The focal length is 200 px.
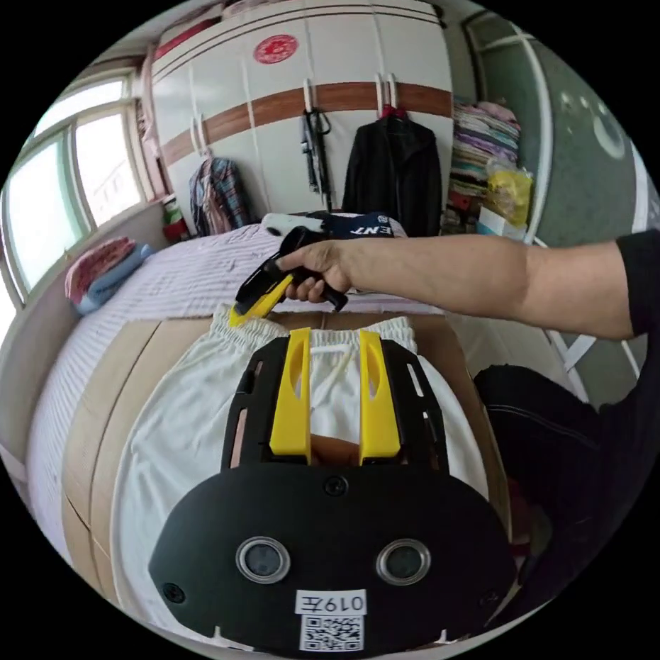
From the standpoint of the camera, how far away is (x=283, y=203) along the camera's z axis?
4.794 ft

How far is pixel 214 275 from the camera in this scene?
664mm

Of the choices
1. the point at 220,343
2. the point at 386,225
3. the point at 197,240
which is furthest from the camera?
the point at 197,240

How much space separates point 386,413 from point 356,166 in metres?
1.551

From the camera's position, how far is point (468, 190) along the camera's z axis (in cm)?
125.5

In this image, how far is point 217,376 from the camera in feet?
1.115

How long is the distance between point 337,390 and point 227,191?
172.5 centimetres

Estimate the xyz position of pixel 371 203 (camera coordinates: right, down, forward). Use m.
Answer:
(0.302, -0.922, 1.276)

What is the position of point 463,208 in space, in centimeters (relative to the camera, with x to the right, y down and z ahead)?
(125.3, -113.2, 141.4)

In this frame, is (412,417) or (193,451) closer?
(412,417)

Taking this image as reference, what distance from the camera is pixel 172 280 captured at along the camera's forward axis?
28.07 inches

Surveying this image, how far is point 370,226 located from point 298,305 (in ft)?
1.297

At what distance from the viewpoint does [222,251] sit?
81.0 cm

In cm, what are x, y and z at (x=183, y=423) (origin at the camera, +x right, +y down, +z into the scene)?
(-26.1, 16.7, 27.6)

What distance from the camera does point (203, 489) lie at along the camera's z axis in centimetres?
4.2

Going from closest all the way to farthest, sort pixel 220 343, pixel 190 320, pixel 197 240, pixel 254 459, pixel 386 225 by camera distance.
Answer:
1. pixel 254 459
2. pixel 220 343
3. pixel 190 320
4. pixel 386 225
5. pixel 197 240

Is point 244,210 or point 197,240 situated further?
point 244,210

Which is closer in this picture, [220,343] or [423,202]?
[220,343]

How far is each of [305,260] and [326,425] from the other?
241 millimetres

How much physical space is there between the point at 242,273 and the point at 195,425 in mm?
517

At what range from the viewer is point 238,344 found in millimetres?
373

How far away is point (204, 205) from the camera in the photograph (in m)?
1.254

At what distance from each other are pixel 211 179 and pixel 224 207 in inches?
10.45
